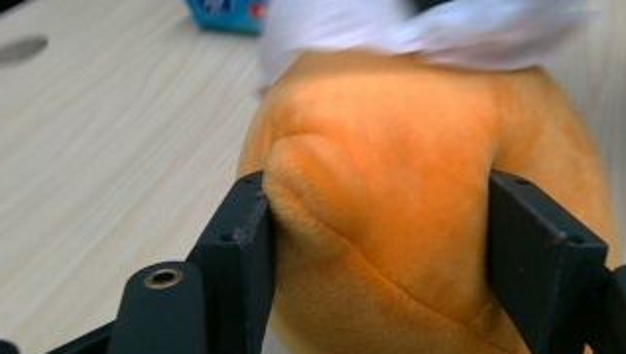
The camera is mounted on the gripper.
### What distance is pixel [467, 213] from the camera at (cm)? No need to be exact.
9 centimetres.

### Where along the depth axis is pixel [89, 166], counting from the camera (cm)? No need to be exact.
26 centimetres.

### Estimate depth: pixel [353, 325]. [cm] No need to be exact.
8 centimetres.

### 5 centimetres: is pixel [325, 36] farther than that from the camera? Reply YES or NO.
YES.

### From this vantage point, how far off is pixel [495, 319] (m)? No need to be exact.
0.09 metres.

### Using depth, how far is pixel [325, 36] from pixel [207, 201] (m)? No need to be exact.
0.13 metres.

